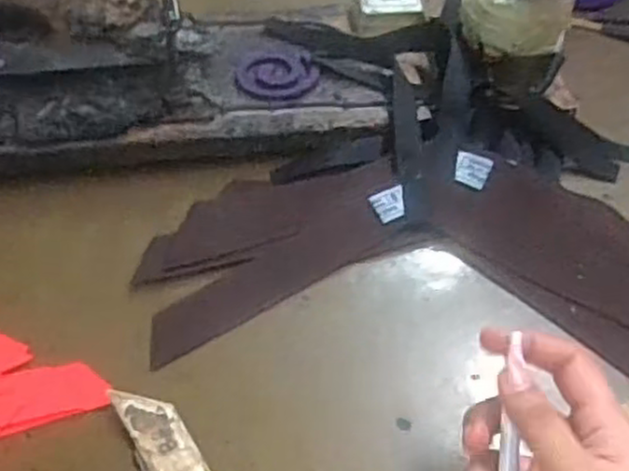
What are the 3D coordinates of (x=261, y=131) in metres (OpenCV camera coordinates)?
(-0.035, -0.069, 0.499)

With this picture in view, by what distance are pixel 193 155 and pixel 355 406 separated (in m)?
0.211

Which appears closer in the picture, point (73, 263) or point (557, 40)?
point (73, 263)

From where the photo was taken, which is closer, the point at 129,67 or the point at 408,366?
the point at 408,366

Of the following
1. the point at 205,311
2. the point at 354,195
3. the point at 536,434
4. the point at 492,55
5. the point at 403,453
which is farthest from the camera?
the point at 492,55

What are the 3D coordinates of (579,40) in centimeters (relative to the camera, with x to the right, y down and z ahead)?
(22.6, -16.4, 62.8)

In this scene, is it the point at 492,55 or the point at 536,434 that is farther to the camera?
the point at 492,55

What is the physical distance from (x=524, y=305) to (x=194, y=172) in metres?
0.237

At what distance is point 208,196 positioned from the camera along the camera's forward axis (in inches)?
19.26

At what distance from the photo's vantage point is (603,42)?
62.6cm

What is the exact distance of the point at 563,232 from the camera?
0.457 m

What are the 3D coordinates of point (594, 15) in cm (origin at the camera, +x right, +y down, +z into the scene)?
(24.9, -19.4, 65.8)

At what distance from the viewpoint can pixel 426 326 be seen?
416 millimetres

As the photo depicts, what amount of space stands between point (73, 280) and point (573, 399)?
11.81 inches

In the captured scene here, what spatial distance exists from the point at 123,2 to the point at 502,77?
0.268 m

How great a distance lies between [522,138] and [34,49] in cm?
33.9

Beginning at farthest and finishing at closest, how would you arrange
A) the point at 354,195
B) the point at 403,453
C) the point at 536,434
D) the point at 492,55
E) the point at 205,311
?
the point at 492,55 > the point at 354,195 > the point at 205,311 > the point at 403,453 > the point at 536,434

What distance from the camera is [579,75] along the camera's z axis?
1.924ft

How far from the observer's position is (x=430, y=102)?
521 millimetres

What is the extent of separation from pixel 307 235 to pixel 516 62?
0.205 metres

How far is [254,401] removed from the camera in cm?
38.8

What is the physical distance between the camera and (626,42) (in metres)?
0.624

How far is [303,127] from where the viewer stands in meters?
0.500
